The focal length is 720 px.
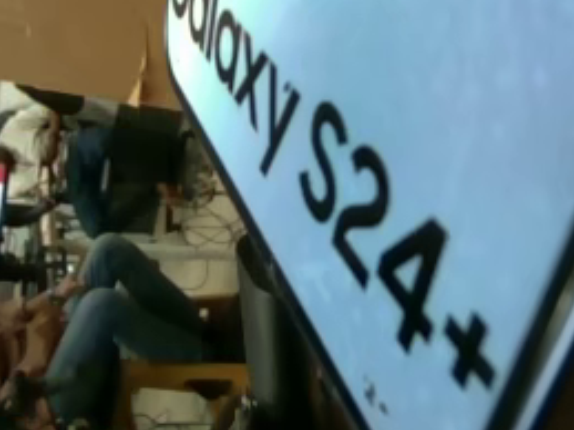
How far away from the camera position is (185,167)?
3.56 metres

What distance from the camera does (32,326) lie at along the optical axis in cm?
205.4

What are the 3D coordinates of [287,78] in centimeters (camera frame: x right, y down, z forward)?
(0.0, -1.1, 5.9)

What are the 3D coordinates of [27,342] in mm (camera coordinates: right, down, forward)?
(-717, 351, 2028)

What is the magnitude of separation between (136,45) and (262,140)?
75.4 cm

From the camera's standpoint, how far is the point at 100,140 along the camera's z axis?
11.447ft

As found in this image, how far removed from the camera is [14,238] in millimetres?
2612

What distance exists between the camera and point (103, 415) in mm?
1822

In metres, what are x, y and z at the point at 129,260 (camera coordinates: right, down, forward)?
(-0.437, 0.124, 2.025)

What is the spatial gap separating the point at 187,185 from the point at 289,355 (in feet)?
11.48

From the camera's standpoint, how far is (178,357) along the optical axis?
2054 mm

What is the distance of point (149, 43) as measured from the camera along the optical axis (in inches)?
30.82

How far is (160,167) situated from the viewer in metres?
3.54

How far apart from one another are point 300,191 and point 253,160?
10mm

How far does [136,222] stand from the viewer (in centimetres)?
354.9
